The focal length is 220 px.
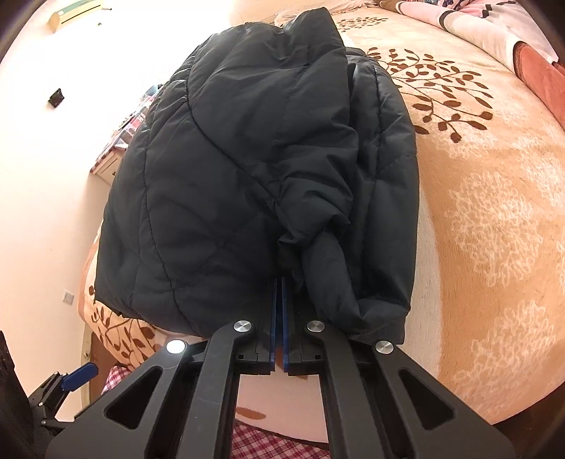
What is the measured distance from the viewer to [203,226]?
0.108 m

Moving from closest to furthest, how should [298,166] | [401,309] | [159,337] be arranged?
[401,309] < [298,166] < [159,337]

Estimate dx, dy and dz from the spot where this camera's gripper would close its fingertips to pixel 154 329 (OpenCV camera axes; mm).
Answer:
(-137, 68, 62)

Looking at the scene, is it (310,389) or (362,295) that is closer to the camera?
(362,295)

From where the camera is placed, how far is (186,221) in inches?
4.31

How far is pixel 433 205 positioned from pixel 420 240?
33 millimetres

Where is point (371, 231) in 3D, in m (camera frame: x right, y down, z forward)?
(0.039, 0.000, 0.088)

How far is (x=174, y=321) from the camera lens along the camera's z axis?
0.117 metres

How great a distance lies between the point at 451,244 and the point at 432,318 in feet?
0.177

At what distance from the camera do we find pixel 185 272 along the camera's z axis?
4.42 inches

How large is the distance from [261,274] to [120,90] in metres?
2.361

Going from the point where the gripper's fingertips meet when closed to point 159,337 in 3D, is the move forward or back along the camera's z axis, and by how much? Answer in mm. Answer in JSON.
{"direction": "forward", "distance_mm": 55}

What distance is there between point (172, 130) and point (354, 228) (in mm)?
119

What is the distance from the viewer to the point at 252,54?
11.0 centimetres

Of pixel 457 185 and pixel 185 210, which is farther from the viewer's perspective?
pixel 457 185

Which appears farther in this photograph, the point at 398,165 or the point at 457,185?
the point at 457,185

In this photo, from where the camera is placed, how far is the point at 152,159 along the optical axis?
11.8cm

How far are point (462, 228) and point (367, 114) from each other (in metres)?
0.109

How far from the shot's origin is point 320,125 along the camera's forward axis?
9.6cm

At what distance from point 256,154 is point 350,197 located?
1.95 inches

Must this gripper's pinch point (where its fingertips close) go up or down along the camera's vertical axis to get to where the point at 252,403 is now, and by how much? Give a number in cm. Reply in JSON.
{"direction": "down", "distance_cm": 10.0}

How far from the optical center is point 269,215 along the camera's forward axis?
0.104 m

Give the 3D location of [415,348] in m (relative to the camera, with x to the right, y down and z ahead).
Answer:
(0.083, 0.072, 0.102)

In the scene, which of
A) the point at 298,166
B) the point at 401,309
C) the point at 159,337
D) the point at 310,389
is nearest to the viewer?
the point at 401,309

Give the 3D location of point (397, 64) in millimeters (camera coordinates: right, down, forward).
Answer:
(203, -292, 255)

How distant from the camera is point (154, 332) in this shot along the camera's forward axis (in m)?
0.189

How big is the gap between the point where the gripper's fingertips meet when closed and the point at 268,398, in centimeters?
8.9
